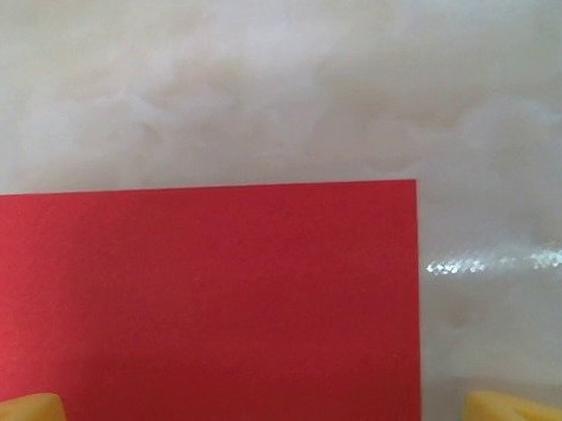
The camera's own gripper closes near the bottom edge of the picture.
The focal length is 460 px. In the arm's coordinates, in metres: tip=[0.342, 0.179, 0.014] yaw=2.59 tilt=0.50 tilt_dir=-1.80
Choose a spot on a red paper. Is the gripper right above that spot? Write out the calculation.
Red paper: at (223, 333)
Going straight down, the gripper lands at: (265, 409)
Gap right in the image ≈ -0.009 m
Gap up in the image ≈ 0.016 m
Image right, in the arm's axes = (cos(yaw), sin(yaw)) = (cos(2.59), sin(2.59)) = (-0.852, 0.524)
Image up, in the arm's axes = (-sin(yaw), cos(yaw)) = (-0.524, -0.852)
Move = gap right × image right + gap up × image up = -0.009 × (-0.852, 0.524) + 0.016 × (-0.524, -0.852) = (-0.001, -0.018) m
New position = tip + move = (0.342, 0.179) + (-0.001, -0.018) = (0.341, 0.161) m
Distance to move = √((-0.001)² + (-0.018)²) = 0.018 m
Lined up (within 0.02 m)? 0.018 < 0.02, so yes
